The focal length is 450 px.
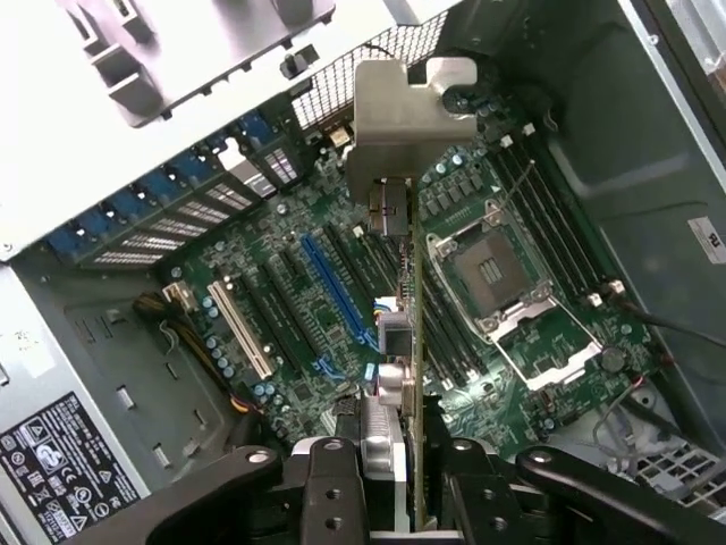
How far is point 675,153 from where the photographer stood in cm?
23.7

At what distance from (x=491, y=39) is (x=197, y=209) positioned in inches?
8.71

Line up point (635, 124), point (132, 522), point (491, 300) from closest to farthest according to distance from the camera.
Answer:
point (132, 522)
point (635, 124)
point (491, 300)

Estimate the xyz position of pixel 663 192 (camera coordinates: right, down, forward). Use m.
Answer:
(0.182, -0.052, 0.268)

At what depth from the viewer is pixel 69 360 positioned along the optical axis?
0.22 meters

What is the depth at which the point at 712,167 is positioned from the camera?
216 mm

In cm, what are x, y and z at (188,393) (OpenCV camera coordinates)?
(-12.1, 8.1, 31.1)

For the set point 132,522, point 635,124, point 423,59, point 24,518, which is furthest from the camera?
point 423,59

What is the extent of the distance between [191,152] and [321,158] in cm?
13.6

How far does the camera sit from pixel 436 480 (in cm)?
11.0

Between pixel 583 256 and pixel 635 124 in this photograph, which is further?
pixel 583 256

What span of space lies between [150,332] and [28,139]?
0.715ft

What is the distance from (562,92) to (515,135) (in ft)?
0.15

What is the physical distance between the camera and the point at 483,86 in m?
0.36

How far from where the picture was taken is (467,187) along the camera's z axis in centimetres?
35.4

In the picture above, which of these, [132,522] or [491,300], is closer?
[132,522]

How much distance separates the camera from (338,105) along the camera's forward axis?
31.5 centimetres

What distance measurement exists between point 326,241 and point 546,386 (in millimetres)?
197

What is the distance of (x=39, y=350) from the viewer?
21.6 cm

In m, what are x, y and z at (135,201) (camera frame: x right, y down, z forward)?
(-0.123, -0.041, 0.241)

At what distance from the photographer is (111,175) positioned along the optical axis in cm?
21.2

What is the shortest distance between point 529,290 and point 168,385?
27.7cm
